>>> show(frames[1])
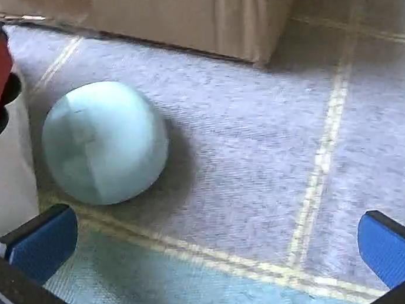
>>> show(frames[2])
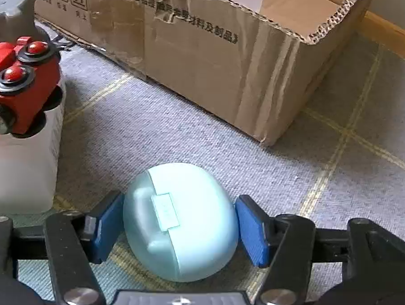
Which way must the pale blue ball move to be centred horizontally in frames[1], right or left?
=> right
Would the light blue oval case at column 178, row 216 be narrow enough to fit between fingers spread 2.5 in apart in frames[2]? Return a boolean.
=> true
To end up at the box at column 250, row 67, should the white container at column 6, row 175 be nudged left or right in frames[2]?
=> right
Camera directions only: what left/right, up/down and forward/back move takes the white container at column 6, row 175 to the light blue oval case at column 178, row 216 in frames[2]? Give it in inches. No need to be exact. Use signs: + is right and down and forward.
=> 3, 0, 0
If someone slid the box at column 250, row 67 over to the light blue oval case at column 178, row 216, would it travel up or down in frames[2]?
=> down
